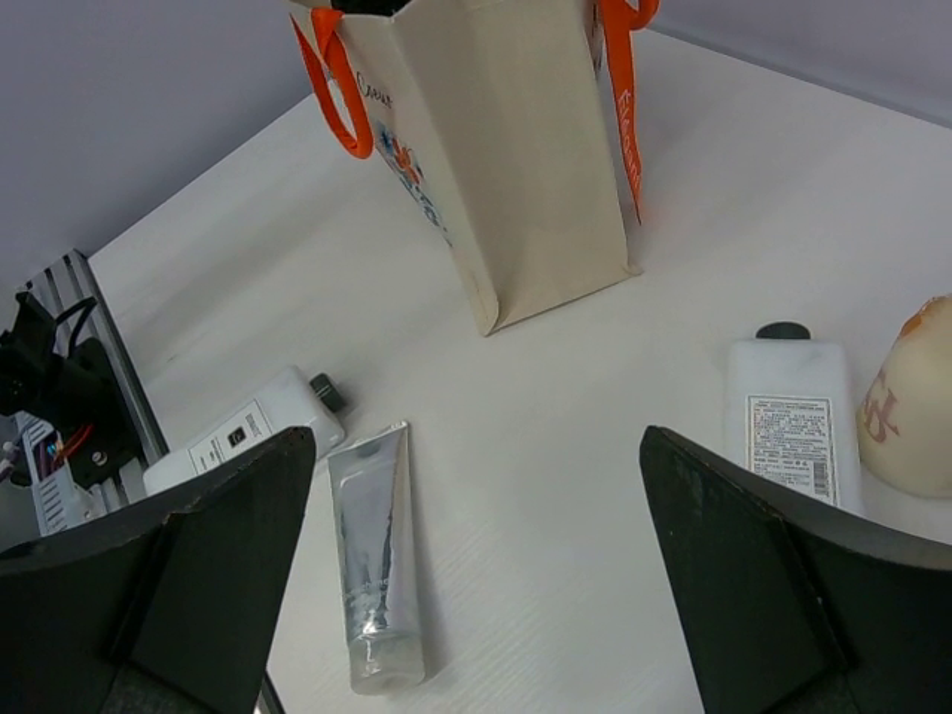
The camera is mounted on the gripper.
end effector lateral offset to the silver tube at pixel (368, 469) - 0.09 metres left
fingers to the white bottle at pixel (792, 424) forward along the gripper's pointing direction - 0.12 metres
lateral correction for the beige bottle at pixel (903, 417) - 0.23 metres right
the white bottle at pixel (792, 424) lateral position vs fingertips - 0.20 metres right
